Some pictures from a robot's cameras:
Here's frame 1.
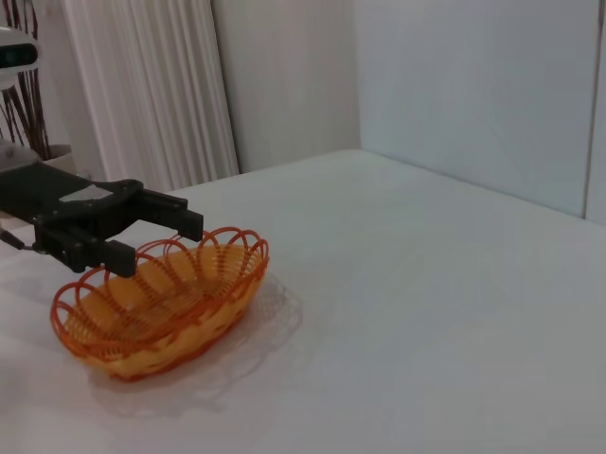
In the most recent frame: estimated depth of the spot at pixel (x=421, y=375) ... 0.37 m
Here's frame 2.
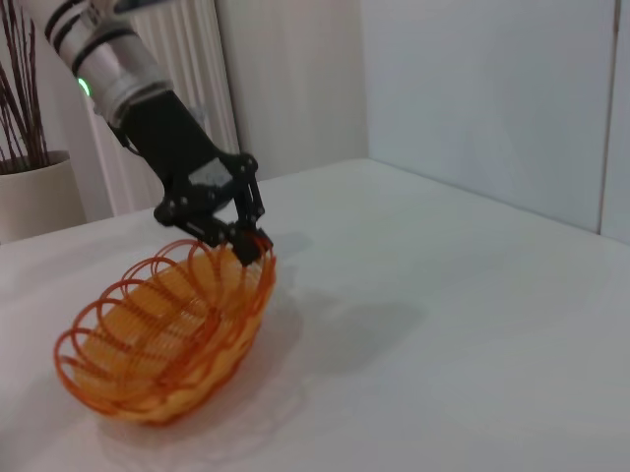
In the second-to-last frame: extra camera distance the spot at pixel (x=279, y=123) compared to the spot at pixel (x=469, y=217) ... 1.09 m
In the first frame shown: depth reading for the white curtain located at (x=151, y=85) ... 1.84 m
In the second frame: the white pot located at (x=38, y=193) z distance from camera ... 2.00 m
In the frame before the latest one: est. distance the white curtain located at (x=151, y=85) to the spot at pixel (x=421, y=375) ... 1.67 m
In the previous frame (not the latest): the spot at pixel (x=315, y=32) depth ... 1.35 m
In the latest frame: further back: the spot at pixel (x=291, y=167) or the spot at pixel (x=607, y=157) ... The spot at pixel (x=291, y=167)
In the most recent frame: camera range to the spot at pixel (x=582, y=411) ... 0.34 m
